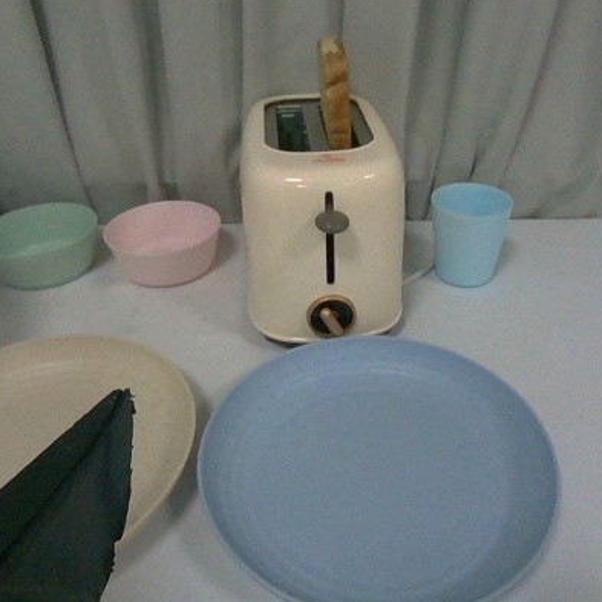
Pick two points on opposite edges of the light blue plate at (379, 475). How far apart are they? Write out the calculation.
Physical span ≈ 21.8 cm
Edge pixels: (198, 477), (556, 477)
Apparent span = 556 − 198 = 358 px
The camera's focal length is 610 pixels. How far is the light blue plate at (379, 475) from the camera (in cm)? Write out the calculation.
Depth = focal length × physical span / apparent span = 610 × 21.8 / 358 = 37.1 cm
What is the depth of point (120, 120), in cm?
64.5
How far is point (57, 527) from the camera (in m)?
0.074
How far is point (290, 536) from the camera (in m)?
0.362
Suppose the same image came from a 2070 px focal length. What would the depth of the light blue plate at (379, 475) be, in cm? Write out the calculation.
Depth = focal length × physical span / apparent span = 2070 × 21.8 / 358 = 126.1 cm
